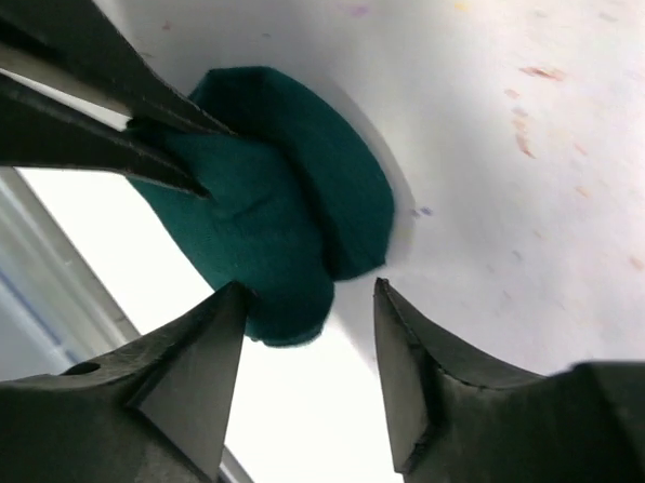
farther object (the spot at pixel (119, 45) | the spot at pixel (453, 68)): the spot at pixel (453, 68)
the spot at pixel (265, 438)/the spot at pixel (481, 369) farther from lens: the spot at pixel (265, 438)
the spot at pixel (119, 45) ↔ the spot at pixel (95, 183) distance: 124 millimetres
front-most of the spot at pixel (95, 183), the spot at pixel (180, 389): the spot at pixel (180, 389)
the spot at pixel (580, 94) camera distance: 106 millimetres
